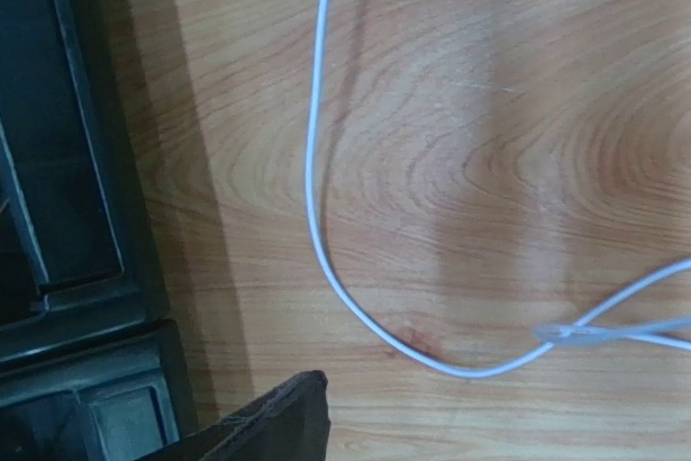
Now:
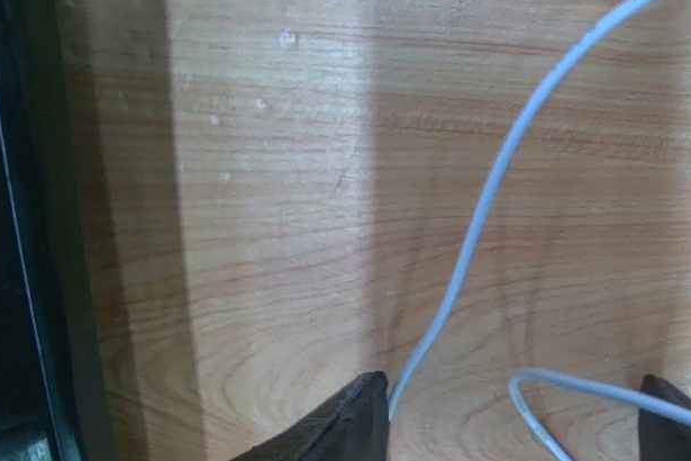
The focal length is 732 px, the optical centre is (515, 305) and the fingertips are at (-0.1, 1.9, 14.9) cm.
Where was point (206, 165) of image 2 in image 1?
out of view
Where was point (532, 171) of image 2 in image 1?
out of view
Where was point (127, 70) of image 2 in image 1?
out of view
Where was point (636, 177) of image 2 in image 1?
out of view
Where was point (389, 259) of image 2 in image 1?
[329, 34]
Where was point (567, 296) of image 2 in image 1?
[462, 38]
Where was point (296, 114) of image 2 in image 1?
out of view
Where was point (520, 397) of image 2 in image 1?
[447, 139]
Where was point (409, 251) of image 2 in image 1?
[342, 24]
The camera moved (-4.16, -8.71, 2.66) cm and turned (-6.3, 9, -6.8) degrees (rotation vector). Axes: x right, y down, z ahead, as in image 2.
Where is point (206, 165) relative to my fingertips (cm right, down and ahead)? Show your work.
Same point in image 1: out of view, so can't triangulate
Depth ≈ 13.7 cm
Right of the camera = (x - centre x) × depth / focal length = (206 - 515) × 13.7 / 732 = -5.8 cm
Down from the camera = (y - centre y) × depth / focal length = (165 - 305) × 13.7 / 732 = -2.6 cm
Offset = (right, down, depth) - fingertips = (-5.8, -2.6, 13.7) - (-0.1, 1.9, 14.9) = (-5.7, -4.5, -1.2) cm
Would the fingertips close on that exact spot? no
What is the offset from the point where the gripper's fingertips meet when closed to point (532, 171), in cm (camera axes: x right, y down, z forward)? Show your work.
Same point in image 1: out of view, so can't triangulate
Depth ≈ 13.3 cm
Right of the camera = (x - centre x) × depth / focal length = (532 - 515) × 13.3 / 732 = 0.3 cm
Down from the camera = (y - centre y) × depth / focal length = (171 - 305) × 13.3 / 732 = -2.4 cm
Offset = (right, down, depth) - fingertips = (0.3, -2.4, 13.3) - (-0.1, 1.9, 14.9) = (0.4, -4.3, -1.6) cm
Would the fingertips close on that exact spot? no
